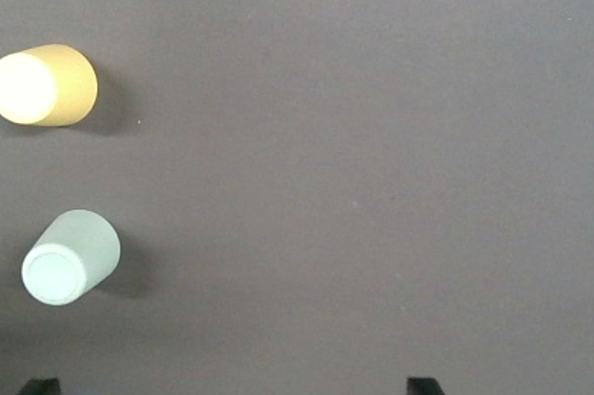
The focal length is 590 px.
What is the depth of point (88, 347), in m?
0.611
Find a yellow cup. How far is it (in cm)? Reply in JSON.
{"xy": [46, 84], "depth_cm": 47.1}
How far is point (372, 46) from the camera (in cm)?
54.6
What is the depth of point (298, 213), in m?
0.581
